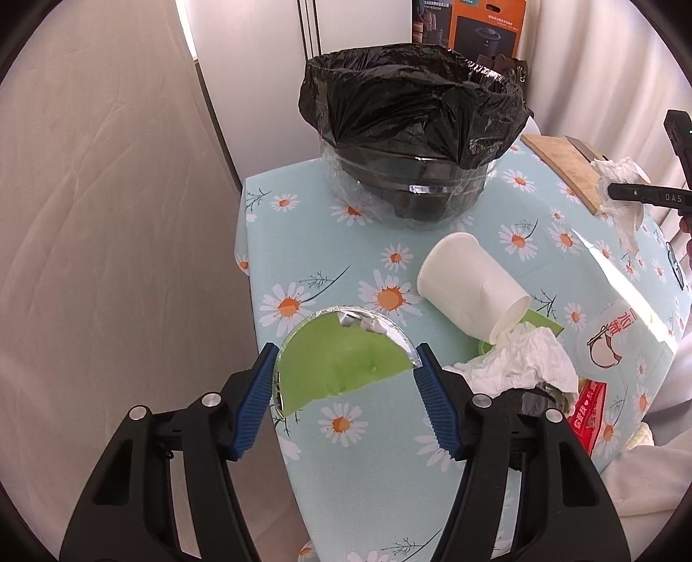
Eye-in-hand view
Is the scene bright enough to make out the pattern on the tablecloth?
Yes, the scene is brightly lit and the flower pattern is easy to see.
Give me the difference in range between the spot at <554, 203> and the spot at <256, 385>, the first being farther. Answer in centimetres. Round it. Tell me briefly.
Looks like 25 cm.
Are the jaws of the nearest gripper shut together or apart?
They are open, with a wide gap between them.
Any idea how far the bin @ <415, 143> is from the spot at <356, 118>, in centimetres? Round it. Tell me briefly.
~6 cm
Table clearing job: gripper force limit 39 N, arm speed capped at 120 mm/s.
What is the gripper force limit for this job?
39 N
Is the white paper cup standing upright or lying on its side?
The white cup is lying on its side.
